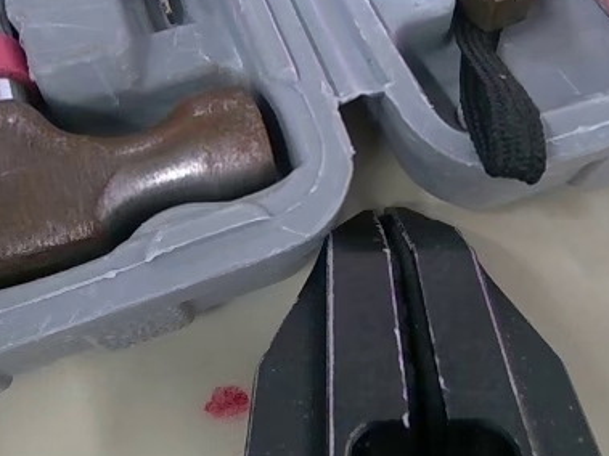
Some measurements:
Operator: If I'm looking through this camera, how far away is pixel 161,45? (Unit: cm)
Robot: 10
Operator: Not the pixel distance, the real one: how far is pixel 161,45 from pixel 315,142? (Unit: cm)
Robot: 4
Operator: What's the distance to pixel 315,142 from the camera position? (Unit: cm)
Robot: 9
